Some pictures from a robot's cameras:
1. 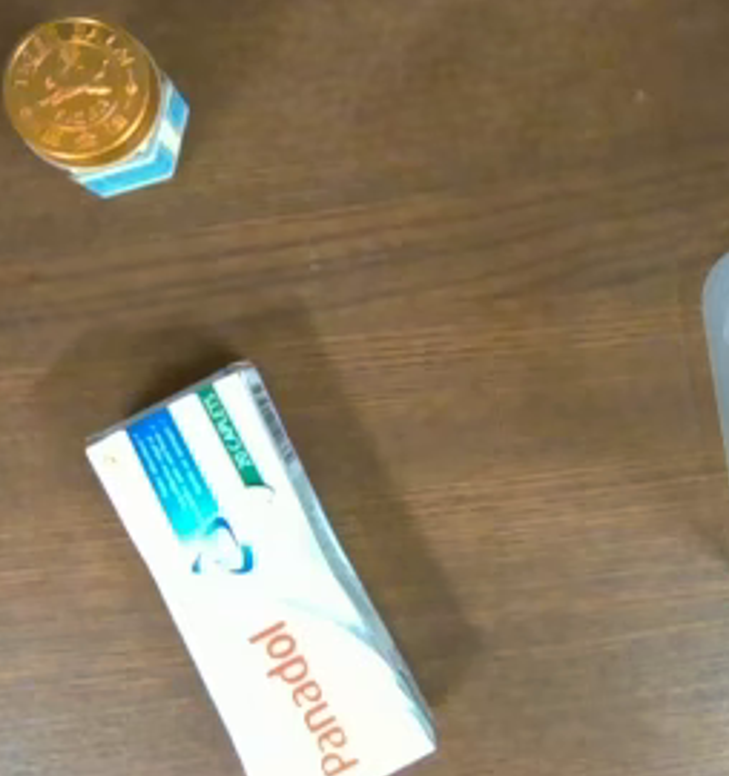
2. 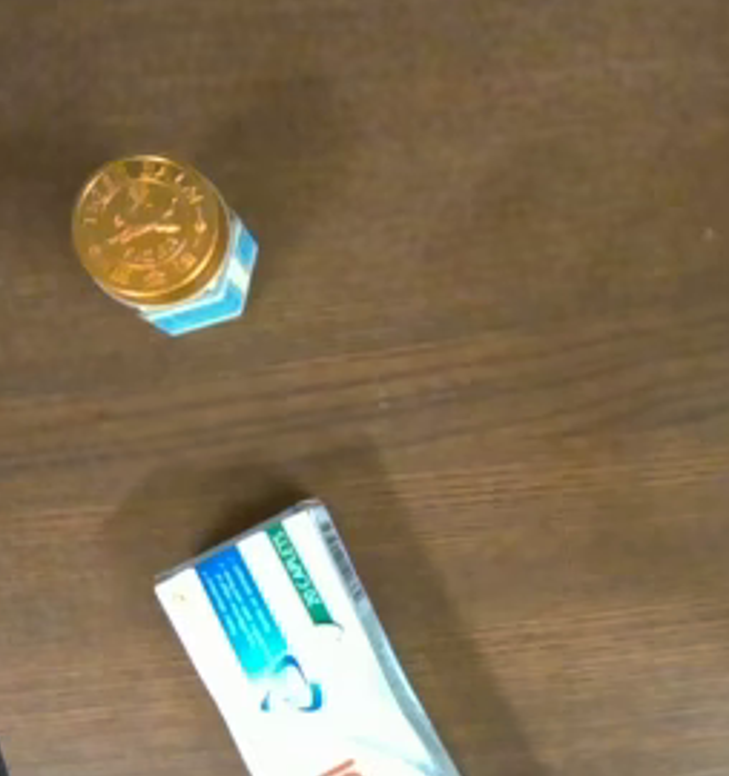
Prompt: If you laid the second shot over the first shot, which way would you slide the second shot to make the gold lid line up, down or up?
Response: up

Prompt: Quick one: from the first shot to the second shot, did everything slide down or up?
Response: down

